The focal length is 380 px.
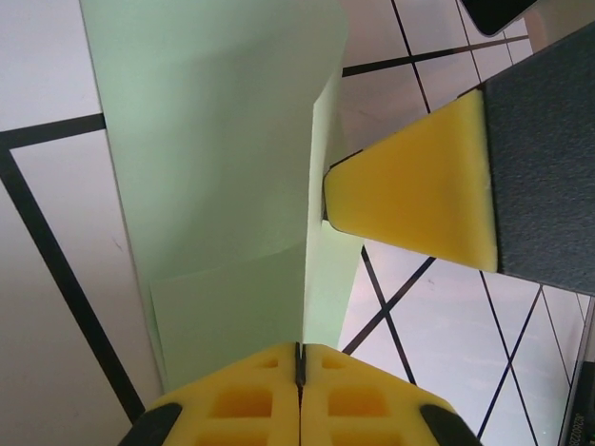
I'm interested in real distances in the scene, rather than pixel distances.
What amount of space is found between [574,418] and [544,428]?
0.07 meters

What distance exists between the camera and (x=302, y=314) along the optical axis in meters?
0.13

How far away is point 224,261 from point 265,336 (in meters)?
0.03

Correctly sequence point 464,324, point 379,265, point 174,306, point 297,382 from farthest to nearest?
point 464,324, point 379,265, point 174,306, point 297,382

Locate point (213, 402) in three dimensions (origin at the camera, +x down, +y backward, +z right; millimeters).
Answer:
(33, -67, -15)

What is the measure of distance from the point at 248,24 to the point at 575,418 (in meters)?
0.38

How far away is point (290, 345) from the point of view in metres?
0.09

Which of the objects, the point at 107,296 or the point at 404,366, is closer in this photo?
the point at 107,296

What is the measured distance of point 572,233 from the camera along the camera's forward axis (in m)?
0.07

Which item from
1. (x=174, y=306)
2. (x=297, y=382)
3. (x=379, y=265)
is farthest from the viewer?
(x=379, y=265)

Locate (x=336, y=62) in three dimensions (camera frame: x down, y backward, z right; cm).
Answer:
(-7.0, -16.4, 1.7)

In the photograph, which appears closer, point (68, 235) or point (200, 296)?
point (68, 235)

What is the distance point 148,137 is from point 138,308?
4.5 centimetres

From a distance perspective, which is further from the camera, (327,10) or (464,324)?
(464,324)

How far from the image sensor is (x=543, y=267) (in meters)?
0.07

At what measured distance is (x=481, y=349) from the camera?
0.22 meters

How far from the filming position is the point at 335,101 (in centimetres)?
15.9

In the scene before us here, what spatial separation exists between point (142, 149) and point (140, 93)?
0.02m

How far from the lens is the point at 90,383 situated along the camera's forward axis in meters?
0.08

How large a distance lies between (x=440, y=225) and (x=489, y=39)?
0.31 metres

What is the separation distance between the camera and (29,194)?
3.17 inches

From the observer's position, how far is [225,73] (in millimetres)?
125

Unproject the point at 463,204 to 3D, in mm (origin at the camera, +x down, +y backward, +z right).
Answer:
(-4, -74, 32)
